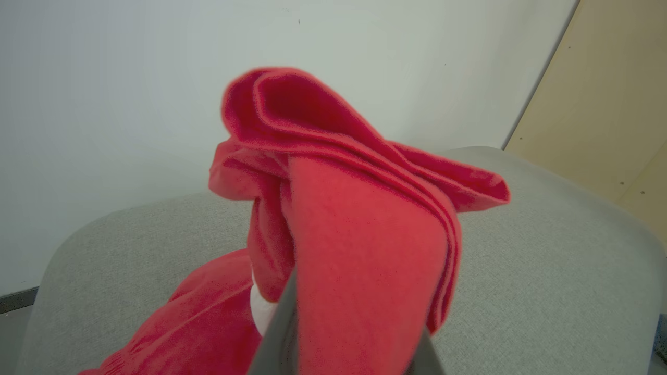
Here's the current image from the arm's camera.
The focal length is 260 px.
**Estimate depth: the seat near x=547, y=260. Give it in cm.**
37.4

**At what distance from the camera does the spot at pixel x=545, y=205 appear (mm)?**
493

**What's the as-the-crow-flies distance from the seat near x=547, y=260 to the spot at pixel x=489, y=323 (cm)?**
18.1

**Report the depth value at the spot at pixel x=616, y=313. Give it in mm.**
314

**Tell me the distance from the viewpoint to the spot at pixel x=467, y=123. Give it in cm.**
110.0

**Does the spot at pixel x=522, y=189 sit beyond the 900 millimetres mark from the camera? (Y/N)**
N.

